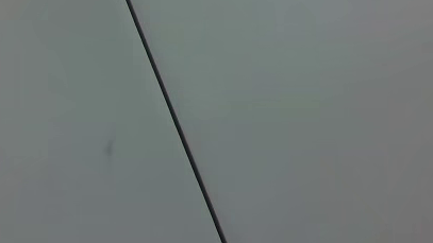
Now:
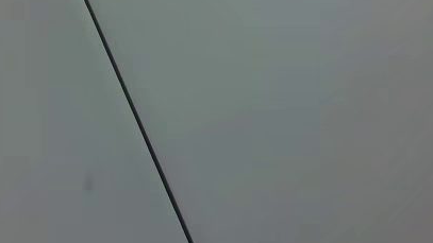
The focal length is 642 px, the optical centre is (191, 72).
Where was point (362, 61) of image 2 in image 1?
[400, 32]
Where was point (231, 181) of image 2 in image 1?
[257, 152]
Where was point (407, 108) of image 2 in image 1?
out of view
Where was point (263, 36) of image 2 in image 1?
[295, 3]
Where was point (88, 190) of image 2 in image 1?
[108, 153]
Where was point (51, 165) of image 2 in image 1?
[70, 126]
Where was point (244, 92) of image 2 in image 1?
[273, 61]
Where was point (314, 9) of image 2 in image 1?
out of view
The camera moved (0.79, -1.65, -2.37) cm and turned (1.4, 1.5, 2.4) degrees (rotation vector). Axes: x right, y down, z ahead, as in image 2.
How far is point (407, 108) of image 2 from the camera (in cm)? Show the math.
In image 1: out of view, so can't triangulate
Estimated depth ≈ 53.5 cm
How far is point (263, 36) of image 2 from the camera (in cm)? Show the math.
In image 1: (295, 3)
Lens distortion: small
Corrected for the turn = (295, 3) rotated by (-1.4, -1.5, -2.4) degrees = (275, 15)
Shift in y = 15 − 36 = -21 px
Pixels from centre = 15 − 72 = -57 px
Depth = (focal length × move down − pixels from centre × move ahead) / shift = (642 × (-1.65) − (-57) × (-2.37)) / (-21) = (-1059.3 − 135.09) / (-21) = -1194.39 / (-21) = 56.9 cm
